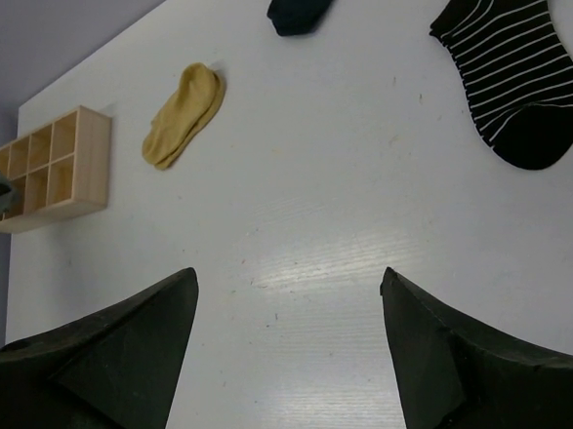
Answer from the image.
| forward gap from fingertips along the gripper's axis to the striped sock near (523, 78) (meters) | 0.226 |
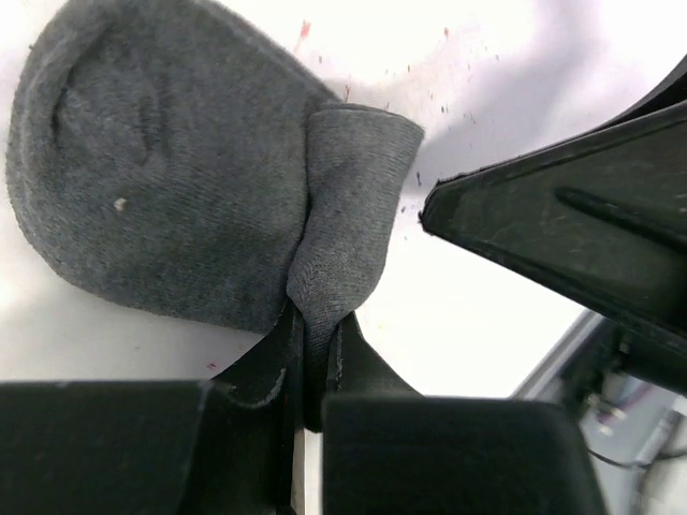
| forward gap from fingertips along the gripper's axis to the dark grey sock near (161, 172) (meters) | 0.009 |
